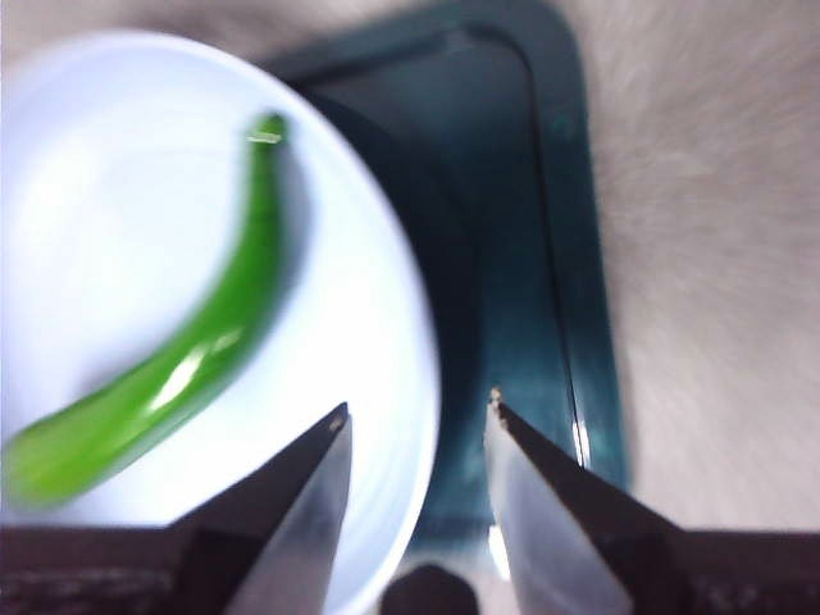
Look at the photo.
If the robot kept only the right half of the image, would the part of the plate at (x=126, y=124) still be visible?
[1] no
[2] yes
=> [1] no
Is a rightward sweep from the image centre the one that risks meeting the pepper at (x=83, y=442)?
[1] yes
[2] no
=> [2] no
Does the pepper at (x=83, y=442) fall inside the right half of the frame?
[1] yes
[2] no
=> [2] no
